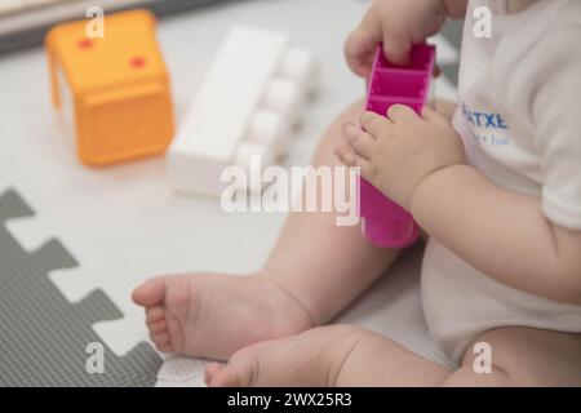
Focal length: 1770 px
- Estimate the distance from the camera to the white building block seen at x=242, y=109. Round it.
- I'd say 1.2 m.
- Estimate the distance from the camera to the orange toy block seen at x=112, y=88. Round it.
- I'd say 1.2 m.
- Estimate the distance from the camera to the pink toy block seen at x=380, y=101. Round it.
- I'd say 1.0 m.
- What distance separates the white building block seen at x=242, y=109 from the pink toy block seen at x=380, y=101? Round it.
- Roughly 0.2 m in a straight line.
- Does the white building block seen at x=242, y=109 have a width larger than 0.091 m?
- No.
